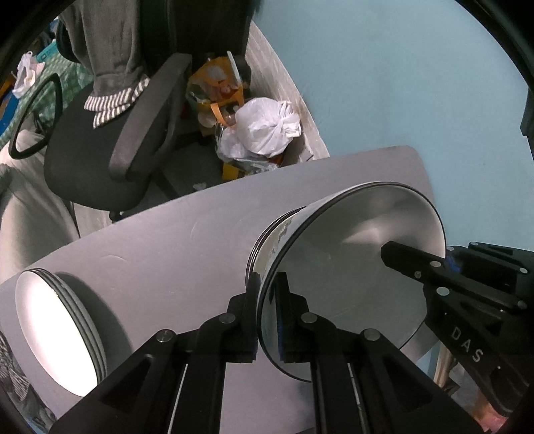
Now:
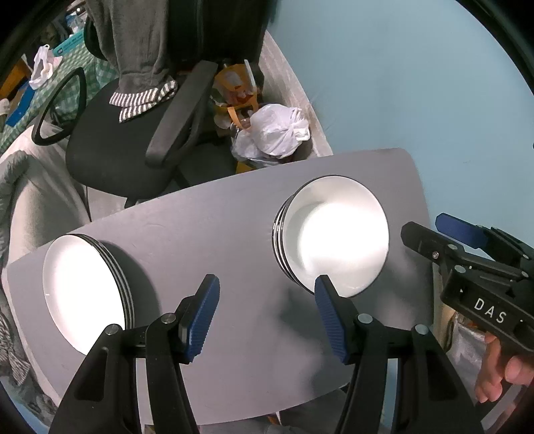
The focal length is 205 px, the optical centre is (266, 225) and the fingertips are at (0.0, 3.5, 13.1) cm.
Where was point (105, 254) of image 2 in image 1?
[62, 292]
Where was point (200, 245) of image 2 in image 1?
[162, 279]
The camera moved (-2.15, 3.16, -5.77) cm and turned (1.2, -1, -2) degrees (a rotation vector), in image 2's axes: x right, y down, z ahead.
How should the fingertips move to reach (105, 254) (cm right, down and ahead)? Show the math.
Match in image 1: (62, 292)
Lens distortion: too large to triangulate
Depth by eye ≈ 18.3 cm
Right of the camera ≈ -18.7 cm
Down from the camera ≈ 3.3 cm
Offset = (right, down, depth) - fingertips = (-18.7, 3.3, 18.3) - (0.0, 3.5, 13.1) = (-18.7, -0.2, 5.2) cm
Between the fingers? no
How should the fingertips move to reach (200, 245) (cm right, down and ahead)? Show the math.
Match in image 1: (162, 279)
Lens distortion: too large to triangulate
Depth by eye ≈ 24.3 cm
Right of the camera ≈ -8.1 cm
Down from the camera ≈ 2.4 cm
Offset = (right, down, depth) - fingertips = (-8.1, 2.4, 24.3) - (0.0, 3.5, 13.1) = (-8.1, -1.1, 11.2) cm
Between the fingers? no
